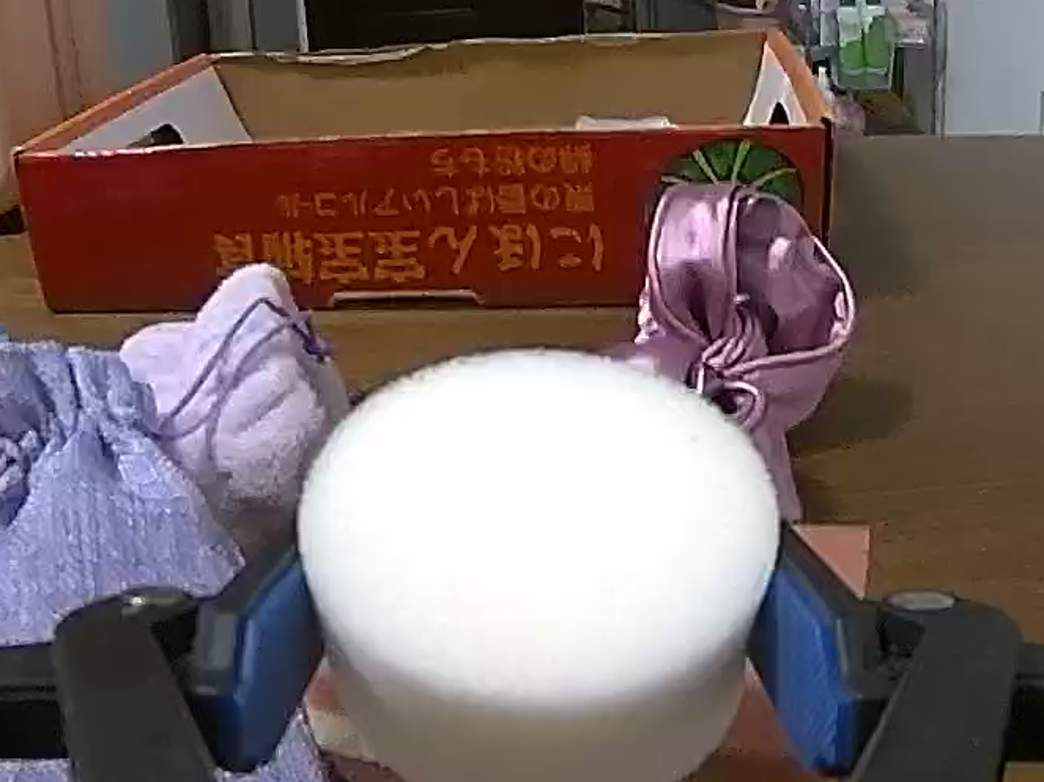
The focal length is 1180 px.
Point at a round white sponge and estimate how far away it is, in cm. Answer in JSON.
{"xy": [537, 568], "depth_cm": 11.2}
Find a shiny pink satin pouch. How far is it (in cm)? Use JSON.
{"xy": [742, 301], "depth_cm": 32.5}
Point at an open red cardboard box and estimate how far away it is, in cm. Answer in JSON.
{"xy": [427, 222], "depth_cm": 43.7}
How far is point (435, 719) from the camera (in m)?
0.109
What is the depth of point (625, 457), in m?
0.121
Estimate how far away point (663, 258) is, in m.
0.325
